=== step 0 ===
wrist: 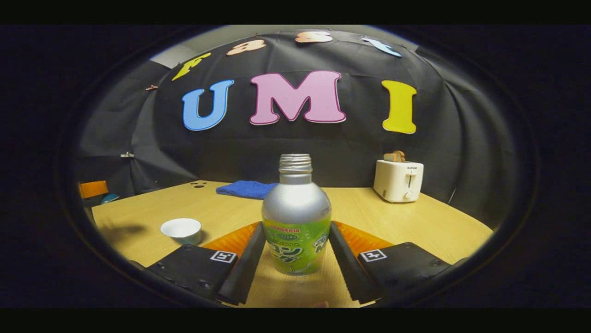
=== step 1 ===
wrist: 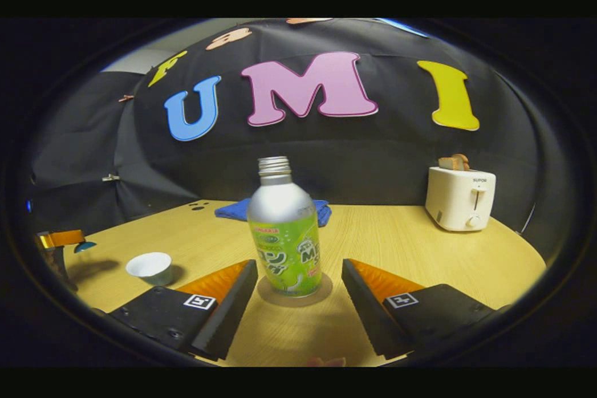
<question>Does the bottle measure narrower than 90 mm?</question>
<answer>yep</answer>
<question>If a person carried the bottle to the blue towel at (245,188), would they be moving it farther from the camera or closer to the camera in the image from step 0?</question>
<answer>farther</answer>
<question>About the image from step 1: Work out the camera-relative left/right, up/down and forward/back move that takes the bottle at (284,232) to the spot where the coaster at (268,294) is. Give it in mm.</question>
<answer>26 mm to the left, 100 mm down, 45 mm forward</answer>
